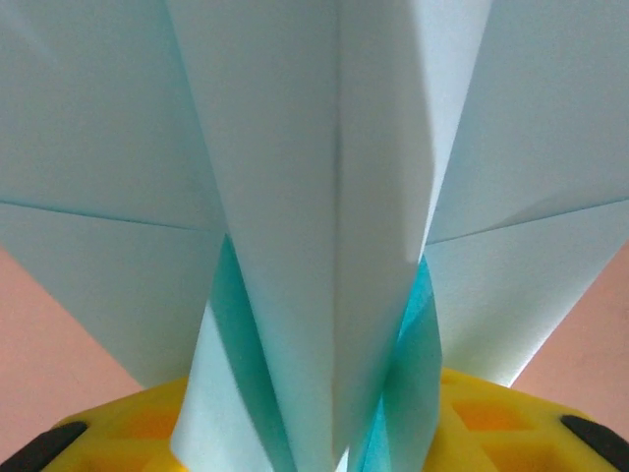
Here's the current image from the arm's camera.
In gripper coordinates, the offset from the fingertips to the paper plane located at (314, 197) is 0.2 centimeters to the left, 5.0 centimeters up and 0.8 centimeters back.
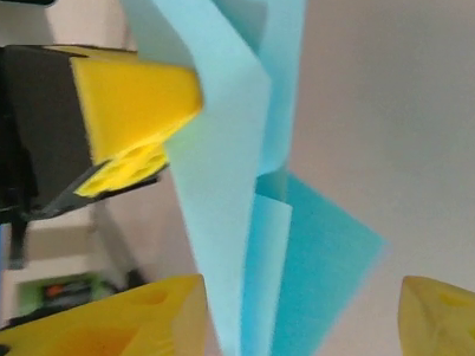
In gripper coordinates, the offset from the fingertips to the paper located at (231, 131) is 2.3 centimeters to the left, 0.5 centimeters up and 6.5 centimeters forward.
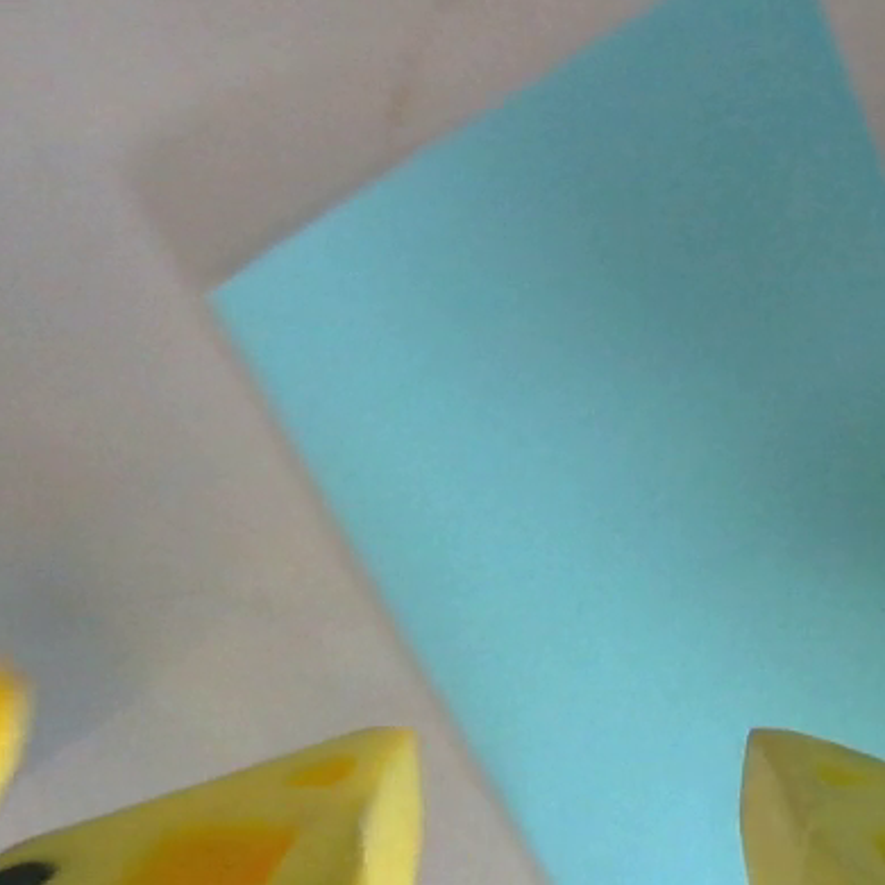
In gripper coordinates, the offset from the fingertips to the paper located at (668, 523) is 1.1 centimeters to the right, 1.0 centimeters up and 3.5 centimeters forward.
